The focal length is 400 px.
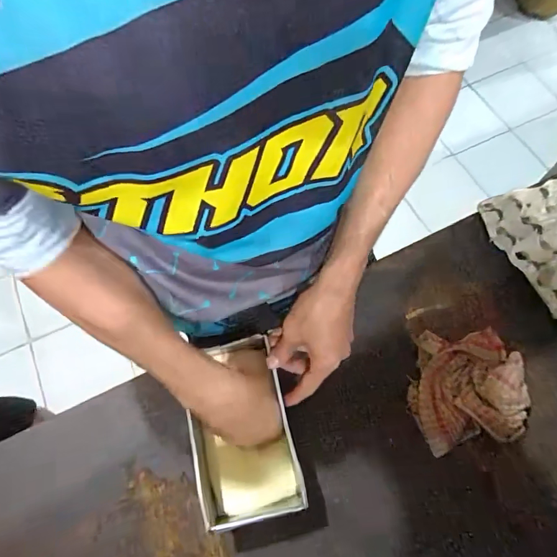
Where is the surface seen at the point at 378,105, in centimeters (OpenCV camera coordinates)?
(8.3, -14.3, 33.0)

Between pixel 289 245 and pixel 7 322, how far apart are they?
1.386m

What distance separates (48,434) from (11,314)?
41.65 inches

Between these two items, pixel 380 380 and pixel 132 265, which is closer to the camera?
pixel 132 265

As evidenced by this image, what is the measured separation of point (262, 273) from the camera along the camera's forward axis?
0.446 meters

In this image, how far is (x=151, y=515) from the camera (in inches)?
19.72

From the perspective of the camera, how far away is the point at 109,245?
0.392 m

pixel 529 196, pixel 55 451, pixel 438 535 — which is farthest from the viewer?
pixel 529 196

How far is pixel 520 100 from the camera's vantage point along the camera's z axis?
1.763 metres

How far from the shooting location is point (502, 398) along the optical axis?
50.5 centimetres

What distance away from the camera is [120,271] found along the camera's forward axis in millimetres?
402

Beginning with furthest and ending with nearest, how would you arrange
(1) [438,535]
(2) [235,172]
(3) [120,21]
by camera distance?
(1) [438,535]
(2) [235,172]
(3) [120,21]

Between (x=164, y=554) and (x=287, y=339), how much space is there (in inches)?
11.97

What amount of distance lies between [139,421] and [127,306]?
229 millimetres

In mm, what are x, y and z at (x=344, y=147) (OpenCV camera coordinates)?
(54, -107, 324)

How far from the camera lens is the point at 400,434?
0.545 m

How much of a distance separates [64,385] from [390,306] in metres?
1.103

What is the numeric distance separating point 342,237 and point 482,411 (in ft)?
0.987

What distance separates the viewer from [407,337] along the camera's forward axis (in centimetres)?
58.3

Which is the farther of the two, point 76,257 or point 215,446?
point 215,446

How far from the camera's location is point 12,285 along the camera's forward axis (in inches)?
56.26

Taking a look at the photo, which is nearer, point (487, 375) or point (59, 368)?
point (487, 375)

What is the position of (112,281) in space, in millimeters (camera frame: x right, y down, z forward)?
(-163, 3, 392)
